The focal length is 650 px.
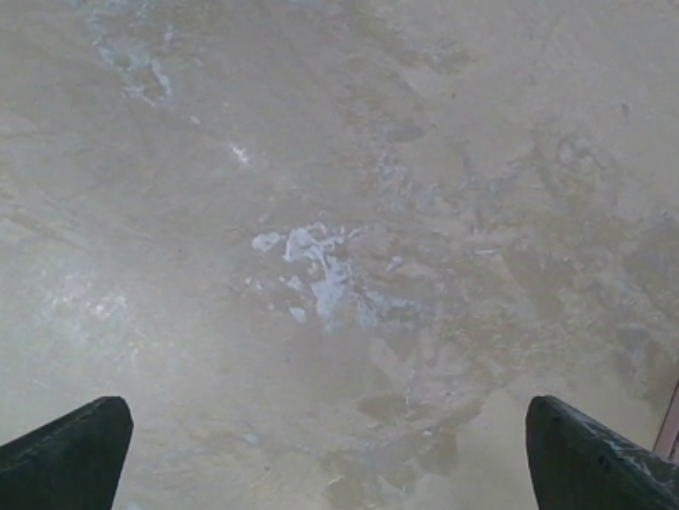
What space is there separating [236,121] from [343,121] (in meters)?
0.04

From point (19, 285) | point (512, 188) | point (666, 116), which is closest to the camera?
point (19, 285)

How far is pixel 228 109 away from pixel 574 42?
0.553 ft

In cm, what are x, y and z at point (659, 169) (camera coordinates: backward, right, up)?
(-31.1, 15.5, 4.1)

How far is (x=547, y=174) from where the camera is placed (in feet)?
0.98

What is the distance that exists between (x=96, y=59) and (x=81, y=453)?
0.19 m

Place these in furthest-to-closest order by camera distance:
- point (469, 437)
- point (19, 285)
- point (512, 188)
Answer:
point (512, 188), point (469, 437), point (19, 285)

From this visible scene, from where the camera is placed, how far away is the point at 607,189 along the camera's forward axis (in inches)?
11.97

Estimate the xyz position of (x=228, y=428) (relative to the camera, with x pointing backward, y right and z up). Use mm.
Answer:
(-252, -44, -68)

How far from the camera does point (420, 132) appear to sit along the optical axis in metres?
0.29

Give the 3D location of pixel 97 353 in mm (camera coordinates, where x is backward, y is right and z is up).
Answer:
(-248, -92, -38)

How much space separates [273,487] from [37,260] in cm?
12.6

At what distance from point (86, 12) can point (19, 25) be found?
2.6 centimetres

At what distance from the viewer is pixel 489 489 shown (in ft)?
0.88

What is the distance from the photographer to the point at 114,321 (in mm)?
252

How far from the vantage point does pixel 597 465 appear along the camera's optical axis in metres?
0.10

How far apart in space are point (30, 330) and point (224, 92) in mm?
121

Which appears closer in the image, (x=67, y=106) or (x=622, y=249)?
(x=67, y=106)

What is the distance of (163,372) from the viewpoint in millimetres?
252

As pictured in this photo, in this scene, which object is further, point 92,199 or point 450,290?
point 450,290

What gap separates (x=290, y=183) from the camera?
275 millimetres

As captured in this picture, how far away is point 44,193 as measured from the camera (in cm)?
25.5

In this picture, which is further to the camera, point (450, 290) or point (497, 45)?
point (497, 45)
